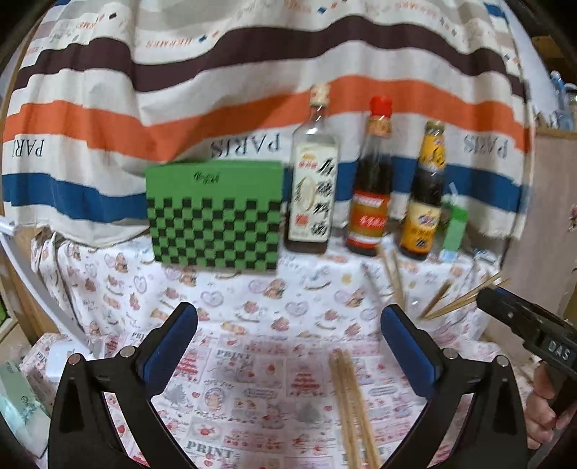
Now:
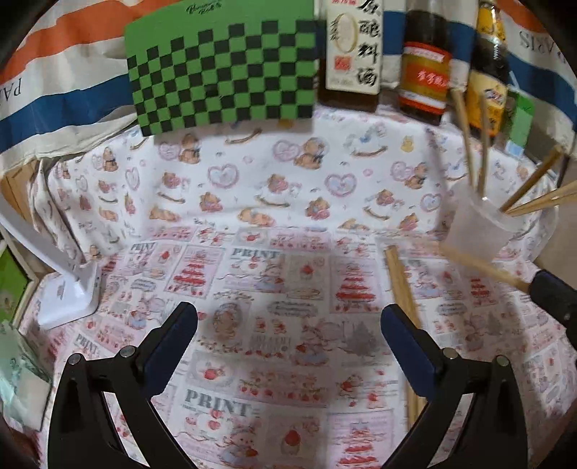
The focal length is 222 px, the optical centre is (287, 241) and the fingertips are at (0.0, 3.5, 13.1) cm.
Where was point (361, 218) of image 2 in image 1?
[313, 330]
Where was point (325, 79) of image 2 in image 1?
[289, 232]
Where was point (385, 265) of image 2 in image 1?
[329, 363]
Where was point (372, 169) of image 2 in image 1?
[320, 297]
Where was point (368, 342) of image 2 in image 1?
[313, 414]
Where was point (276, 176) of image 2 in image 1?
[250, 302]
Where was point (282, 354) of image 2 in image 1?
[254, 421]
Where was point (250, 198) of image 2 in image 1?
[230, 315]
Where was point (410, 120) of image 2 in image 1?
[351, 257]
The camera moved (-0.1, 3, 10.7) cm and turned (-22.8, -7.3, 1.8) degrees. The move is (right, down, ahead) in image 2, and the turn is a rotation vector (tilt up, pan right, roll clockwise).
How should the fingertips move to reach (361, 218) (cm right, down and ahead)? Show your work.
Same point in image 1: (313, 330)
Lens distortion: too large to triangulate
Depth by eye ≈ 27.2 cm
Right of the camera ≈ 9.4 cm
Down from the camera ≈ -2.8 cm
From the fingertips = (right, down, depth) - fingertips = (9.4, -2.8, 27.2) - (0.0, 3.5, 13.1) = (9.4, -6.3, 14.1) cm
Between the fingers? no
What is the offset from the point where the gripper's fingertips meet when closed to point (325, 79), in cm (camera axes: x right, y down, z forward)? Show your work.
Same point in image 1: (289, 232)
Lens distortion: too large to triangulate
Depth by eye ≈ 18.6 cm
Right of the camera ≈ 4.1 cm
Down from the camera ≈ -17.0 cm
From the fingertips = (right, down, depth) - fingertips = (4.1, -17.0, 18.6) - (0.0, 3.5, 13.1) = (4.1, -20.5, 5.5) cm
Between the fingers? no
